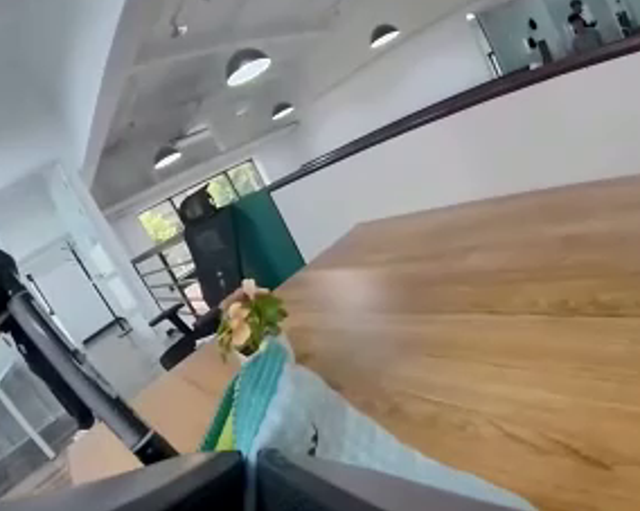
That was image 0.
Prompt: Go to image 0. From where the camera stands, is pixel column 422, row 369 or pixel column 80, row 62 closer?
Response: Pixel column 422, row 369.

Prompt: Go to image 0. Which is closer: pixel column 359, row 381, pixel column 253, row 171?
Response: Pixel column 359, row 381.

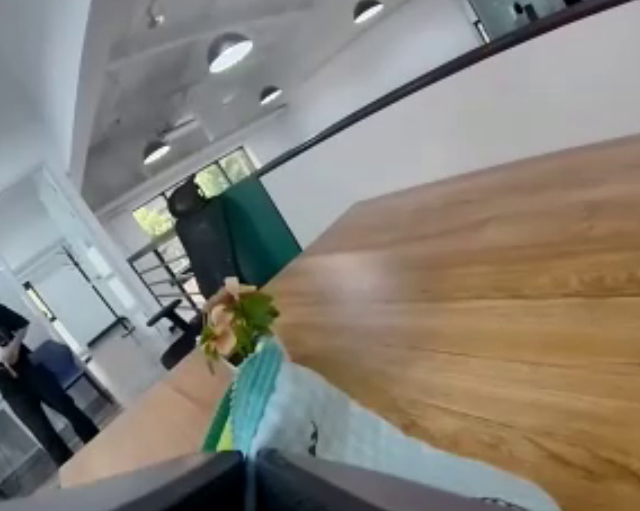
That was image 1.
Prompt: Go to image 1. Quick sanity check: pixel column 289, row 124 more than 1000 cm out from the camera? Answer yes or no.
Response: No.

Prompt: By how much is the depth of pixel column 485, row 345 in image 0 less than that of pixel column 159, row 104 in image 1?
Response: 448.3 cm.

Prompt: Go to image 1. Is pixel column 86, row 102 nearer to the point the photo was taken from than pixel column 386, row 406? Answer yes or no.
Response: No.

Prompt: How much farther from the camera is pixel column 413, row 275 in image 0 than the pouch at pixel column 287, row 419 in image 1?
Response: 49.8 cm.

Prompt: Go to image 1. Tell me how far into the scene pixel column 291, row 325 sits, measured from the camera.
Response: Approximately 55.0 cm.

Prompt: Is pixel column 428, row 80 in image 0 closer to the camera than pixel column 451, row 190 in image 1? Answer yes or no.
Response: No.

